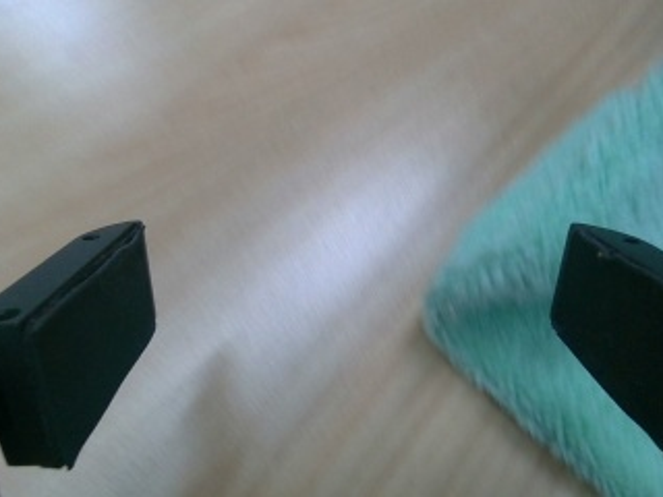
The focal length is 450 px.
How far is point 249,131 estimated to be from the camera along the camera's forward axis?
0.178 meters

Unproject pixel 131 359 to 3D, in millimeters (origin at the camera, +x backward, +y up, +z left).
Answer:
(-88, -22, 40)

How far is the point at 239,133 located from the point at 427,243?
3.34 inches

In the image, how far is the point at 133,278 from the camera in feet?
0.292

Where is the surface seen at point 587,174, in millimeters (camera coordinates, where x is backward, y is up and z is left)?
(-176, 29, -100)

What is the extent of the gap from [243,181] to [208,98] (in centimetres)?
4.4

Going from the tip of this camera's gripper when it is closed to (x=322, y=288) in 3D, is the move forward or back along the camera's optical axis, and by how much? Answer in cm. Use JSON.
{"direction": "forward", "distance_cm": 4.3}

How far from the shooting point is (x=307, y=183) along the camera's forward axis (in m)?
0.169

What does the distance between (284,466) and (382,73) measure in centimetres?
15.9

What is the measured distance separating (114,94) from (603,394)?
0.207 m

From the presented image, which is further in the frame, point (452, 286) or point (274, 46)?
point (274, 46)

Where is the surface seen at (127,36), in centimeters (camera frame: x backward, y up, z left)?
(-19.7, 9.4, 9.1)

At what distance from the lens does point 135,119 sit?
0.177 metres

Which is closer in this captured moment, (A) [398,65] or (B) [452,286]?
(B) [452,286]

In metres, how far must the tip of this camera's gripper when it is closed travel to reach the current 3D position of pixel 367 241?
0.053

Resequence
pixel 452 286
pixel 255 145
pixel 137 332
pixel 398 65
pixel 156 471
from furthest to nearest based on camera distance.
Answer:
pixel 398 65 → pixel 255 145 → pixel 452 286 → pixel 156 471 → pixel 137 332

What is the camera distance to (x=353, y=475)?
0.417 ft

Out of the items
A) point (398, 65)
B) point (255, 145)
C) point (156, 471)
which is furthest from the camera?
point (398, 65)

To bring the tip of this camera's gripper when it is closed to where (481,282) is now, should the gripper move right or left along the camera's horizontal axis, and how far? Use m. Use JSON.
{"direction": "right", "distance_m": 0.044}

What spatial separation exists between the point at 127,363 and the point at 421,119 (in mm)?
147

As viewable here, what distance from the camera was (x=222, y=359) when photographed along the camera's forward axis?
0.139 m

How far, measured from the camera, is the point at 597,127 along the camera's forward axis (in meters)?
0.188

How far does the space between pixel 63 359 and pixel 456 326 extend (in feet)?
0.369

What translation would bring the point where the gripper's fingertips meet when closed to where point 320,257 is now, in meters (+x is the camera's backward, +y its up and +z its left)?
(-0.048, -0.008, 0.007)

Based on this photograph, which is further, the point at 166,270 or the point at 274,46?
the point at 274,46

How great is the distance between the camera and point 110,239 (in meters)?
0.086

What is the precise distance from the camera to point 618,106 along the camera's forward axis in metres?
0.195
